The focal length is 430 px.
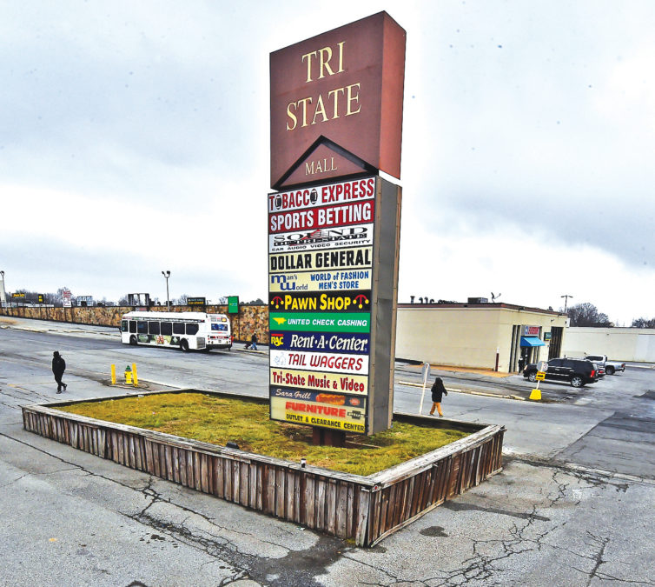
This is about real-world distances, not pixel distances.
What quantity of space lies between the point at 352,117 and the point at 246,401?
10.1 metres

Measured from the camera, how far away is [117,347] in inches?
1407

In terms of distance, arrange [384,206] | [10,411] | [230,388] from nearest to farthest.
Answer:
1. [384,206]
2. [10,411]
3. [230,388]

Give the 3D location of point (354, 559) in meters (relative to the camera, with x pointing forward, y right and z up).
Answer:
(6.00, 0.39, -3.75)

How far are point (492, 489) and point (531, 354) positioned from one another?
112ft

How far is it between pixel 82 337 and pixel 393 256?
43631 millimetres

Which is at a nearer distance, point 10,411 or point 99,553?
point 99,553

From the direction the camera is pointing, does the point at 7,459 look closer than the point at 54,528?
No

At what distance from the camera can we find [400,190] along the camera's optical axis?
30.3 ft

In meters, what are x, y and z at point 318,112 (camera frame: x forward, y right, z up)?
(9.35, -0.20, 3.97)

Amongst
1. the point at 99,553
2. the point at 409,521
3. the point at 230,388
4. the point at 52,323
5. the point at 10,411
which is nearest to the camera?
the point at 99,553

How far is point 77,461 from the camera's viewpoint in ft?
31.8

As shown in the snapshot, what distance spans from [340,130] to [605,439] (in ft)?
42.4

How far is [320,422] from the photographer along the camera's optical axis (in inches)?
369

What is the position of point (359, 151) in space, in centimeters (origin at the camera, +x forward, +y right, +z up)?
(879, 65, 292)

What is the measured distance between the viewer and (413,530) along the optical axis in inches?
274

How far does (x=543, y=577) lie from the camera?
5.72 meters

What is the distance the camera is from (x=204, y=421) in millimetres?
11625

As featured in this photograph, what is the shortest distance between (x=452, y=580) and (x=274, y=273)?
22.2ft

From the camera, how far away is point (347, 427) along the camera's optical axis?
8.95m

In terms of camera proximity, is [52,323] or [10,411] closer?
[10,411]

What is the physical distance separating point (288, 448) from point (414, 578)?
432 cm

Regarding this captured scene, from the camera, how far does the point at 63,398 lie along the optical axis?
16.4m
